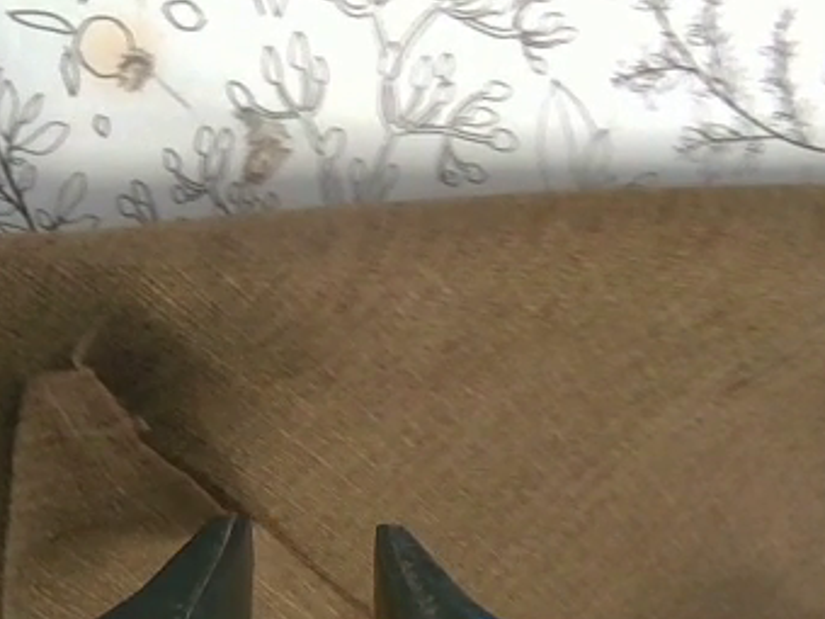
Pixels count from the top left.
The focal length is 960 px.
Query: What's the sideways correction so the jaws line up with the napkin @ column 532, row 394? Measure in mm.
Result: From here, 47 millimeters to the right.
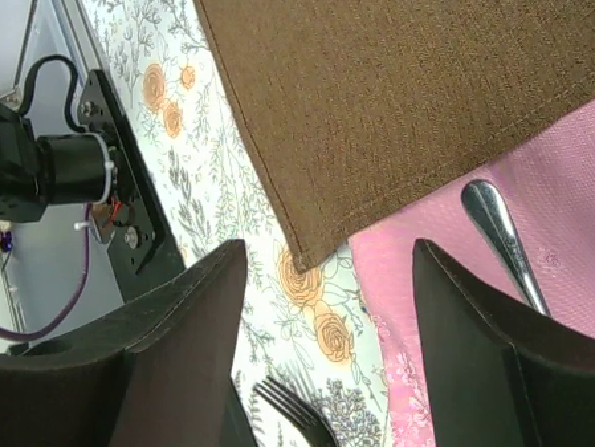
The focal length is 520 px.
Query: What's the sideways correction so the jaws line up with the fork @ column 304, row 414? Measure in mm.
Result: From here, 16 millimeters to the left.
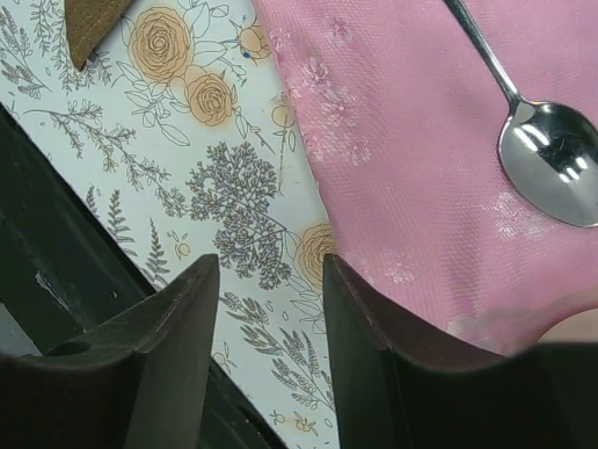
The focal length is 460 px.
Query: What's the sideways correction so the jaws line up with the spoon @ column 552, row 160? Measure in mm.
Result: From here, 110 millimeters to the right.
